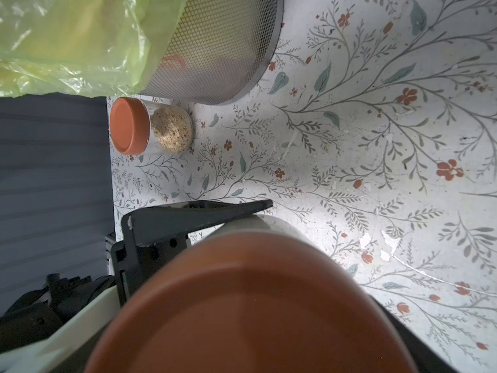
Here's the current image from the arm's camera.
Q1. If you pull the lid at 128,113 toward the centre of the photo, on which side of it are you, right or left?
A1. right

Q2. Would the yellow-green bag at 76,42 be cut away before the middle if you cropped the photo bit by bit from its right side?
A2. no

